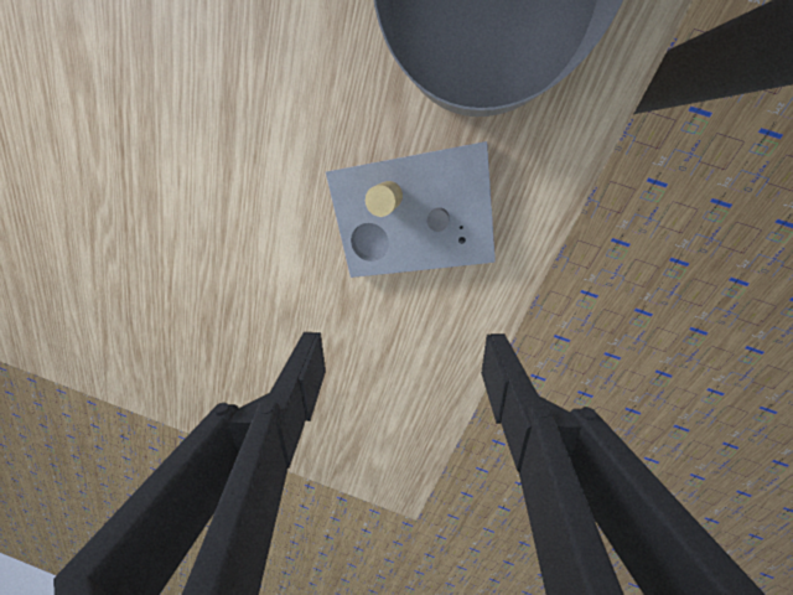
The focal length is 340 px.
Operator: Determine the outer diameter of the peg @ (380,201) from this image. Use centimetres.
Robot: 3 centimetres
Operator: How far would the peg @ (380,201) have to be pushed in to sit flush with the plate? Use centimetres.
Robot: 5 centimetres
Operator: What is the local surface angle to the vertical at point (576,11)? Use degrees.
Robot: 90°
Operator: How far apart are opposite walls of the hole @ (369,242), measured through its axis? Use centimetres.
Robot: 5 centimetres
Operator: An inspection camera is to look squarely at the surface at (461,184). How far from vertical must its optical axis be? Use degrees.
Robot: 0°
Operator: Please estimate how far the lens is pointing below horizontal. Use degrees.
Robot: 64°
